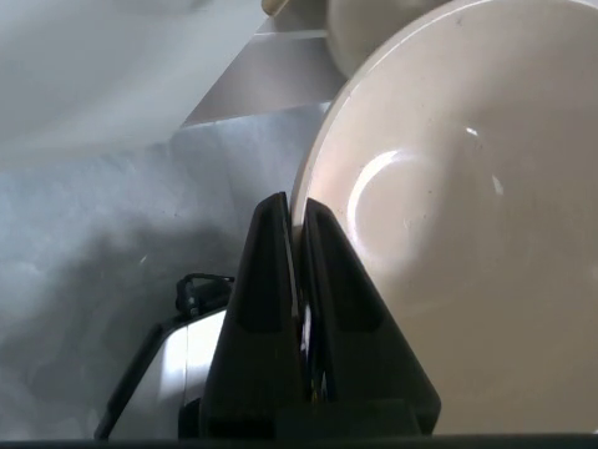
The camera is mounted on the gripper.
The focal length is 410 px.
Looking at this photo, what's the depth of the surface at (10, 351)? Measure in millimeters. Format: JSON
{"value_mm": 596}
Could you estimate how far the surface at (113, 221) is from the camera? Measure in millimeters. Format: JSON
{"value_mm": 673}
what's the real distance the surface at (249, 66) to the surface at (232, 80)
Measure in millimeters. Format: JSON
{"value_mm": 39}
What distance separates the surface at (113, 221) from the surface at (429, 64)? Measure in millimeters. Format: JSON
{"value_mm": 639}
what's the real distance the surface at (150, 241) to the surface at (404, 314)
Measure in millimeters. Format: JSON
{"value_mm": 611}
